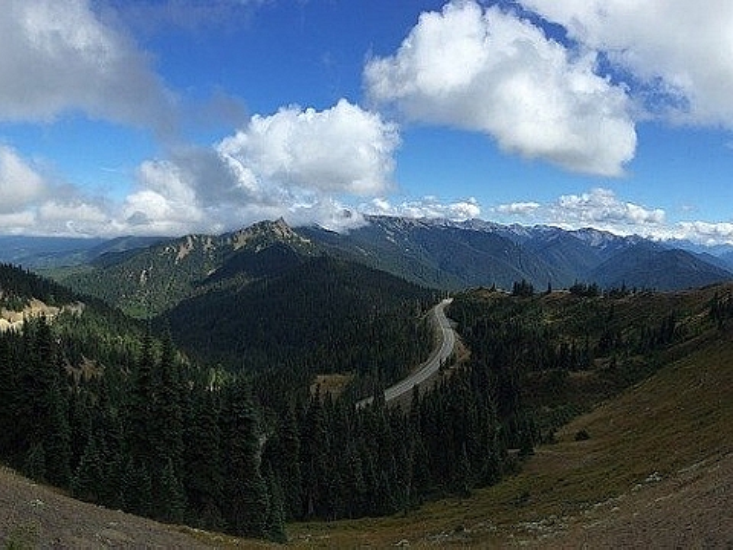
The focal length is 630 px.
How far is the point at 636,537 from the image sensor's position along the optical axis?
101ft

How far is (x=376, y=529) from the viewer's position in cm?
7155

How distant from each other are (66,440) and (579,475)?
173 feet

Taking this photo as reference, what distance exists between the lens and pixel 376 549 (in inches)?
1890

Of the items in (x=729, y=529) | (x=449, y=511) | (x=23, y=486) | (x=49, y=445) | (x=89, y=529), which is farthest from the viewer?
(x=449, y=511)

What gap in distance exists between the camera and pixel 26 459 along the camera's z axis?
57.3 m

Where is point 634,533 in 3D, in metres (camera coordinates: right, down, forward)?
(13.61, 13.14, 31.59)

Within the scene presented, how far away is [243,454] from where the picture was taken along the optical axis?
64974 millimetres

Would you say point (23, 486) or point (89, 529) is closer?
point (89, 529)

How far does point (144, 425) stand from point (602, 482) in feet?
144

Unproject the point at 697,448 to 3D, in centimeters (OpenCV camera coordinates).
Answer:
(2964, 1554, 5570)

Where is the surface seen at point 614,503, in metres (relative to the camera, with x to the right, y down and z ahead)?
(18.57, 17.08, 46.56)

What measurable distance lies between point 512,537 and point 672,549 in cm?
1997

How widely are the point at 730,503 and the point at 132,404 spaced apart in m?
51.6

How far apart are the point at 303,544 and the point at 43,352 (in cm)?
3447

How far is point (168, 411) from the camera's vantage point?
61430 mm

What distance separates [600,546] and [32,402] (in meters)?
55.6

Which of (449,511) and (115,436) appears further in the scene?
(449,511)

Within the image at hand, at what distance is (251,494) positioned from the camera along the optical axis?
6318 centimetres

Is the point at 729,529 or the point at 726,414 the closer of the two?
the point at 729,529

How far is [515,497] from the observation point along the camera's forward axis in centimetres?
6712

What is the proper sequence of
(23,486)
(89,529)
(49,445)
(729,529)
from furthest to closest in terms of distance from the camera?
(49,445)
(23,486)
(89,529)
(729,529)

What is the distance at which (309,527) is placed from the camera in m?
79.7
